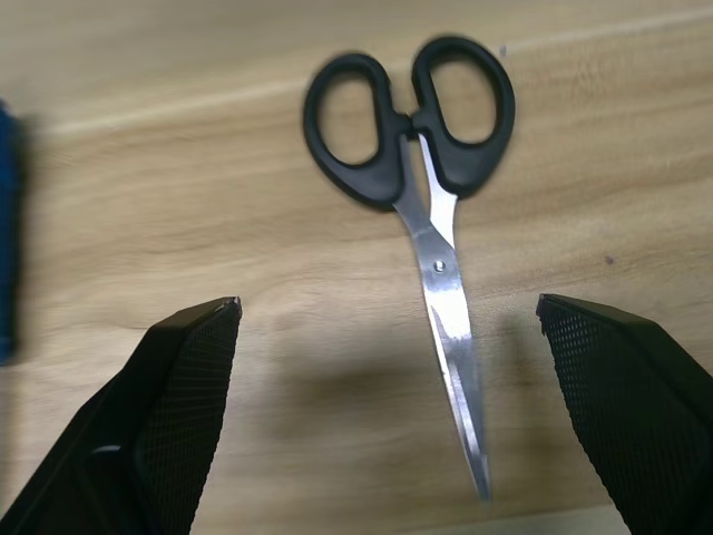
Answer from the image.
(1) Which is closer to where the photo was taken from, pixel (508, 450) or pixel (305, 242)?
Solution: Pixel (508, 450).
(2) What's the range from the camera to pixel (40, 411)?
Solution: Approximately 137 mm.
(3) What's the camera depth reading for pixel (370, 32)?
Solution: Approximately 155 mm.
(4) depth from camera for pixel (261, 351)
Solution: Approximately 134 mm.
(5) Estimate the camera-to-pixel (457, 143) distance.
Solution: Approximately 137 mm.
